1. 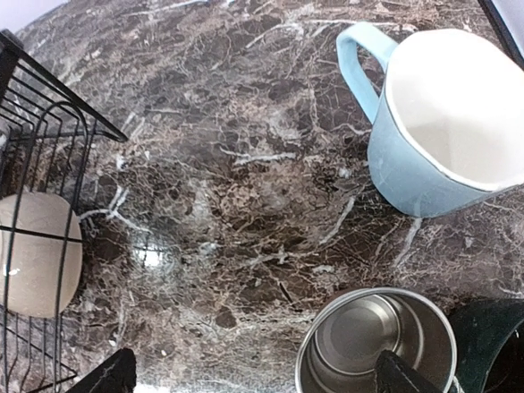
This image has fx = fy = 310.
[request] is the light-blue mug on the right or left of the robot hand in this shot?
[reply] Right.
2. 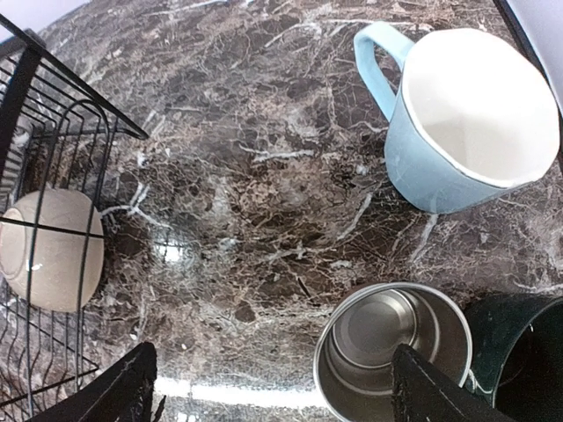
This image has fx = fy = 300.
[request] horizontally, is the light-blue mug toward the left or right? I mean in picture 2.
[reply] Right.
